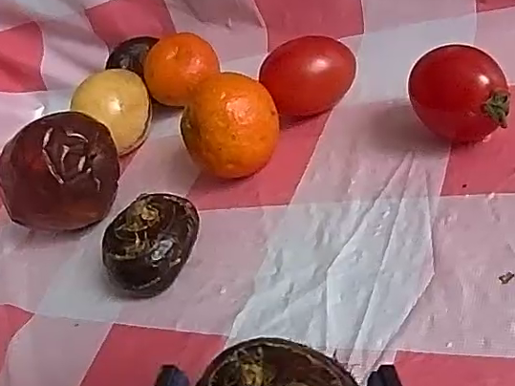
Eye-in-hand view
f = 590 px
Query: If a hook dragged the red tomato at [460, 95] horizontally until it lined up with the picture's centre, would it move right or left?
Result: left
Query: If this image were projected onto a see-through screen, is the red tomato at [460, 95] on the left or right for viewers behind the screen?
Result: left
